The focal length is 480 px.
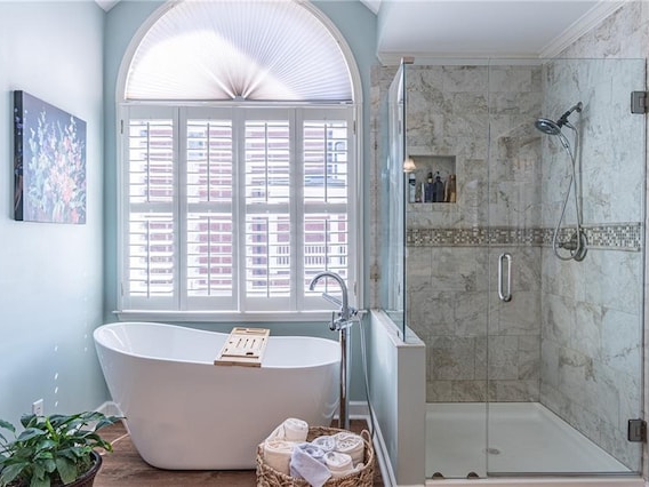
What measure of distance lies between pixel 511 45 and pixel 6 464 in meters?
3.48

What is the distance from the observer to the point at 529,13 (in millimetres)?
2663

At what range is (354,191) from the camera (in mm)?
3301

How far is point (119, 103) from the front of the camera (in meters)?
3.29

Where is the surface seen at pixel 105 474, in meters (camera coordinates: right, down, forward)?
(-1.14, 1.20, 2.50)

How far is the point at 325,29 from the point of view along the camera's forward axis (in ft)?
10.9

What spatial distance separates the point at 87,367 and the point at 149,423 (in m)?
0.93

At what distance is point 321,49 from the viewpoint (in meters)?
3.35

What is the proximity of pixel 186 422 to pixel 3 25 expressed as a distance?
82.4 inches

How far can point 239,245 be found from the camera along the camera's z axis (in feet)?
10.8

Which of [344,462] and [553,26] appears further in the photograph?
[553,26]

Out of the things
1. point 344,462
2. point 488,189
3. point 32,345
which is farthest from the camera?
point 488,189

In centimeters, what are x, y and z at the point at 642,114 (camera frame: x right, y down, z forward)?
(151, -61, 229)

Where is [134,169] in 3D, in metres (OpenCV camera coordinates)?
(-1.30, -0.50, 3.29)

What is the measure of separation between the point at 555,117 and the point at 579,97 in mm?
172

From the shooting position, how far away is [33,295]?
250 centimetres

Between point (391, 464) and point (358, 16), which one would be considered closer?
point (391, 464)

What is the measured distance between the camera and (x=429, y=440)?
8.28 feet

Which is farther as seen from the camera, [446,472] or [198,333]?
[198,333]

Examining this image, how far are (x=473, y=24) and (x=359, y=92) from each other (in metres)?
0.84

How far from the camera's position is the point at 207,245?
327cm

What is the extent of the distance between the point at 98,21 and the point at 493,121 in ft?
8.76

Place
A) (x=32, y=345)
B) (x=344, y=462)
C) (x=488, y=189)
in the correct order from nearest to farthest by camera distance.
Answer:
(x=344, y=462) → (x=32, y=345) → (x=488, y=189)
